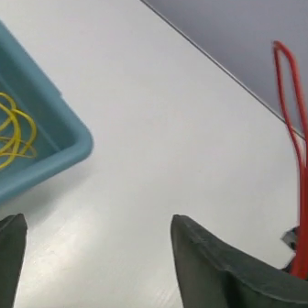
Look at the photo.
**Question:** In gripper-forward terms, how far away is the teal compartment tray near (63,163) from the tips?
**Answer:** The teal compartment tray near (63,163): 16.8 cm.

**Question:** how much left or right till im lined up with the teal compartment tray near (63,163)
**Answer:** Close to 4.3 cm to the left.

